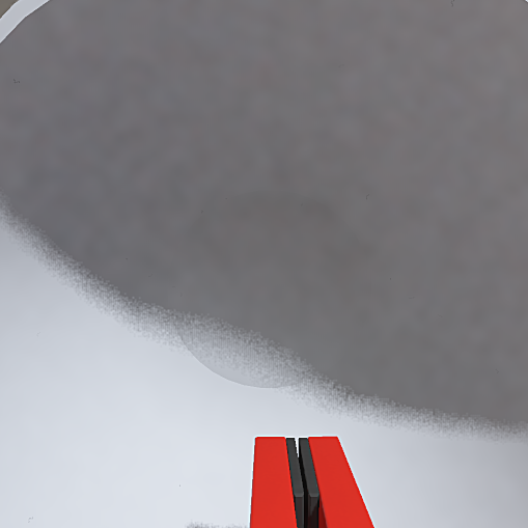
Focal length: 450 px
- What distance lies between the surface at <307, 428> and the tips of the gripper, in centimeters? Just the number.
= 5.6
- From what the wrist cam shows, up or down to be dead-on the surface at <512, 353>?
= up
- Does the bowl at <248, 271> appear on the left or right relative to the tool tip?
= left
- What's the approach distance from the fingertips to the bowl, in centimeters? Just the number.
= 5.7
